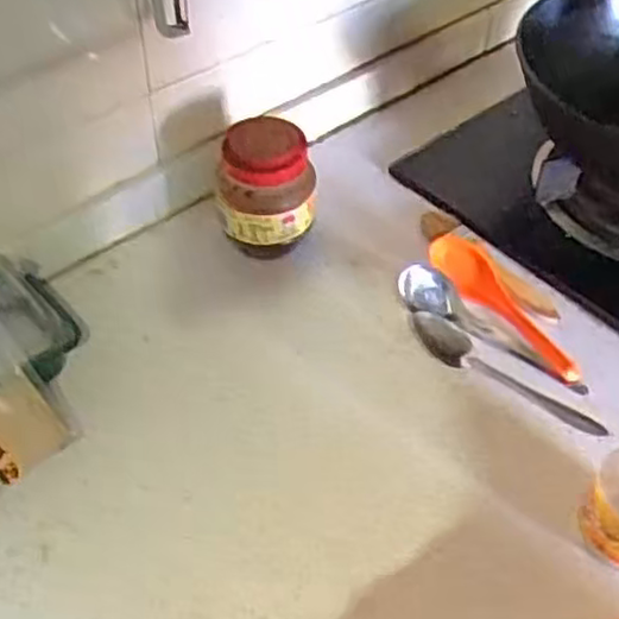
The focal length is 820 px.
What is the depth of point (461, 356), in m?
0.641
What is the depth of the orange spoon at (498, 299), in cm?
68.9
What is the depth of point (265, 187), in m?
0.683
